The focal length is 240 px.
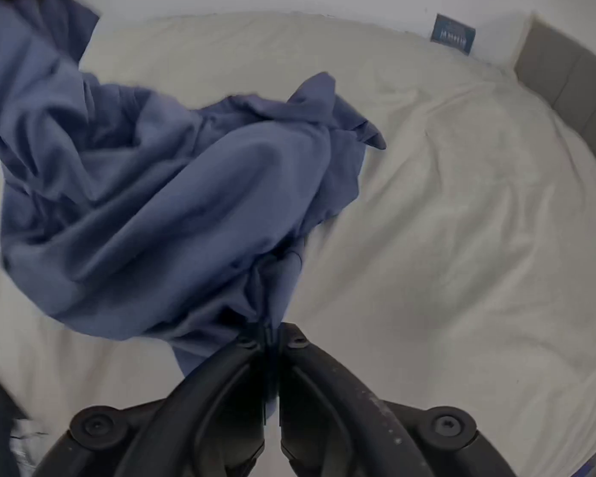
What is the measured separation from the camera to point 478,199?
0.195 meters

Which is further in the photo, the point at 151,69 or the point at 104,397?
the point at 151,69

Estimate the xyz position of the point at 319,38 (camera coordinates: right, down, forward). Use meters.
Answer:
(0.055, -0.415, 0.392)

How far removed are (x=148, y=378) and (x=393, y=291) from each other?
0.556ft

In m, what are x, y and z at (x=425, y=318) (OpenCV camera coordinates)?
(0.087, 0.055, 0.146)

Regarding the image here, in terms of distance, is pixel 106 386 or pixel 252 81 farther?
pixel 252 81

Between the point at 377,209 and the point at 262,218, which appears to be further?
the point at 377,209

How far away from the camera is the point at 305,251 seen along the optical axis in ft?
0.540

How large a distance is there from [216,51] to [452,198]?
421mm

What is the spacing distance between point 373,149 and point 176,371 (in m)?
0.239

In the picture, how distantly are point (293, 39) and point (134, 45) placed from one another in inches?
16.09

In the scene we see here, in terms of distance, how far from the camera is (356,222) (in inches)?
7.01

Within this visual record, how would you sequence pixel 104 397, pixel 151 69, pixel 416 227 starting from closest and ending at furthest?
pixel 104 397 → pixel 416 227 → pixel 151 69

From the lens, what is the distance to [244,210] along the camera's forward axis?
0.122m

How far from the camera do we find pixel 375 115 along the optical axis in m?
0.238

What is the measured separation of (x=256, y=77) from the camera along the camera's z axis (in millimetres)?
270

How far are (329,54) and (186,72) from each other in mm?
239

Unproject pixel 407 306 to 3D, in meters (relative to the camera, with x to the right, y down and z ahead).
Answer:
(0.074, 0.046, 0.150)

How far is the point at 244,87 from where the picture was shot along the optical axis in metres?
0.256

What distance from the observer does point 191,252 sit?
0.115m

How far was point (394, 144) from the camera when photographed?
21.9cm

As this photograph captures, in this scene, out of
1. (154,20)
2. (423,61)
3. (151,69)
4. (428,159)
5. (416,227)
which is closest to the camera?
(416,227)

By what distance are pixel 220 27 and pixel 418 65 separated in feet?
1.567
